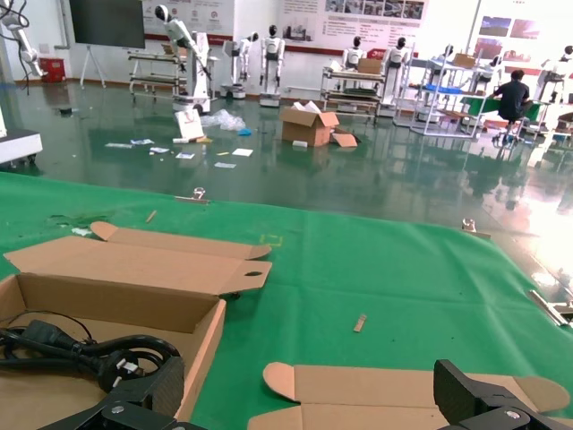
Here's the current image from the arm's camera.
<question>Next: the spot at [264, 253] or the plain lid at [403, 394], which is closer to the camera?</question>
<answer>the plain lid at [403, 394]</answer>
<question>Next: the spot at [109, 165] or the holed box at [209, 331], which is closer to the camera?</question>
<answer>the holed box at [209, 331]</answer>
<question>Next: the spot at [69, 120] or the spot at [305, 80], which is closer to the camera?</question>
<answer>the spot at [69, 120]</answer>
